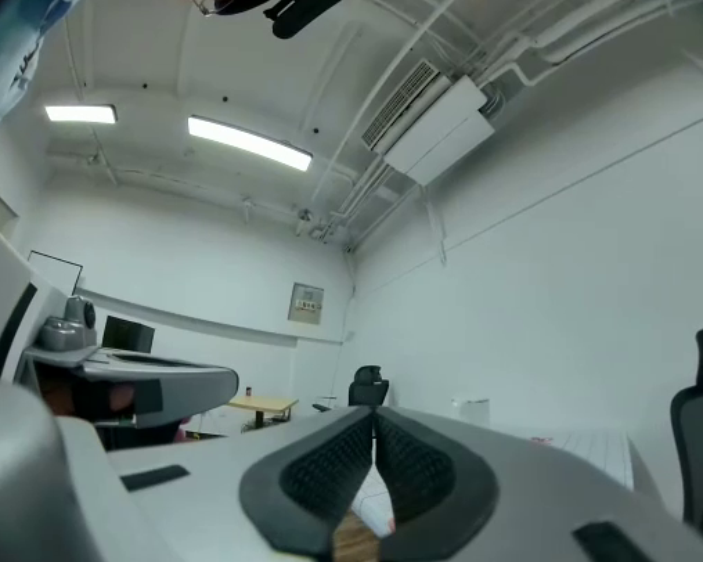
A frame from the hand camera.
The photo places the spot at pixel (516, 166) at a depth of 98cm.
From where the picture was taken, the spot at pixel (521, 348) is about 77cm away.
From the viewpoint of this photo, the spot at pixel (295, 373) is 243cm away.
From the viewpoint of this photo, the spot at pixel (548, 211) is 77cm away.
Between the spot at pixel (209, 276) and the spot at pixel (494, 367), the one closer to the camera is the spot at pixel (494, 367).
From the viewpoint of this photo, the spot at pixel (242, 355) is 227cm away.
